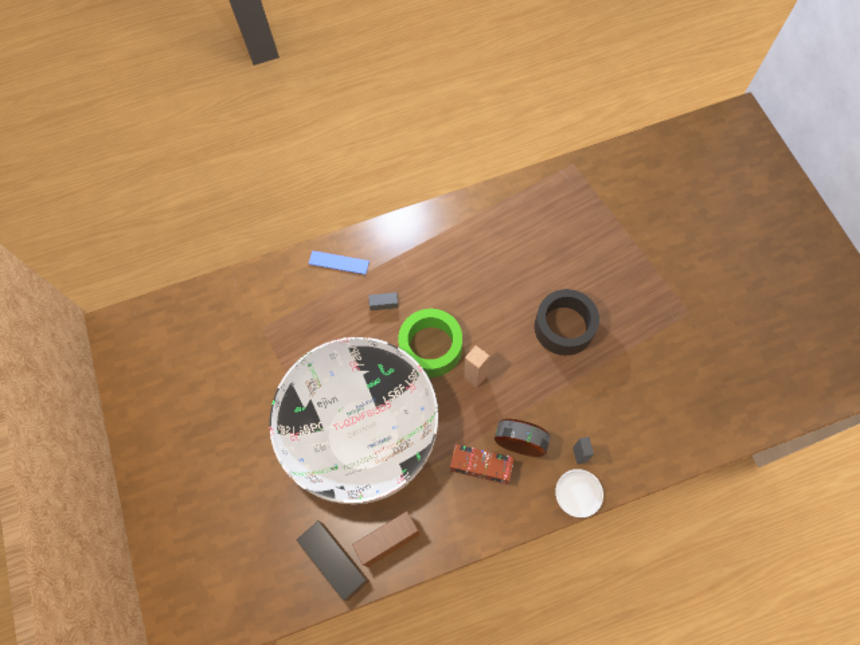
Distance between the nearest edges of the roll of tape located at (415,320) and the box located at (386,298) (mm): 41 mm
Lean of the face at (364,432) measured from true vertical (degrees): 90 deg
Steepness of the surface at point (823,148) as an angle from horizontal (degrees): 90 deg
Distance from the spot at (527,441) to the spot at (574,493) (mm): 132 mm
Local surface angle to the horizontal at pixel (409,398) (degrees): 48 deg
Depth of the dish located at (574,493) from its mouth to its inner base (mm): 9 mm
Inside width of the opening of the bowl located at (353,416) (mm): 246 mm
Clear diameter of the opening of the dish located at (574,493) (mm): 71 mm
